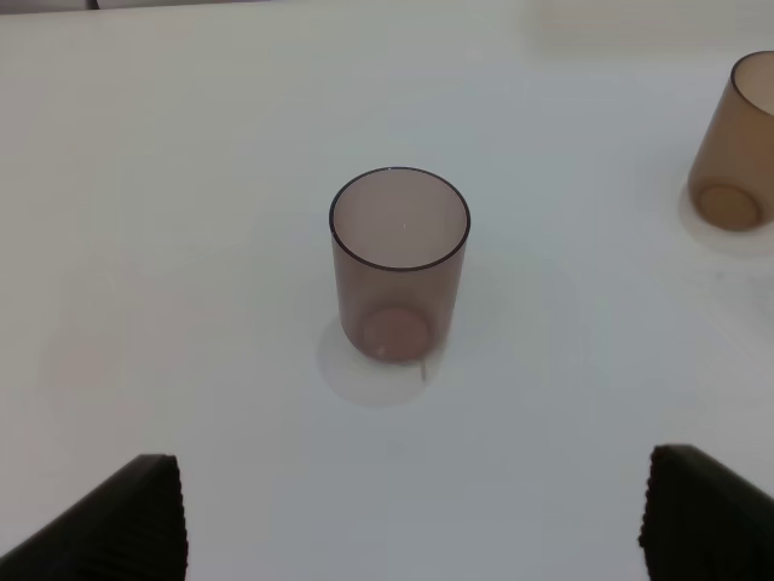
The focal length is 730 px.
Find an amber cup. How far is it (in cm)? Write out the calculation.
Location: (399, 218)
Opposite edges: (399, 167), (399, 361)
Apparent span = 361 − 167 = 194 px
Physical span ≈ 10.4 cm
Distance from the camera = focal length × physical span / apparent span = 730 × 10.4 / 194 = 39.1 cm
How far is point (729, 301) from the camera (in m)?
0.430
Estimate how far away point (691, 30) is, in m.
0.614
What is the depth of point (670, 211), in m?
0.478
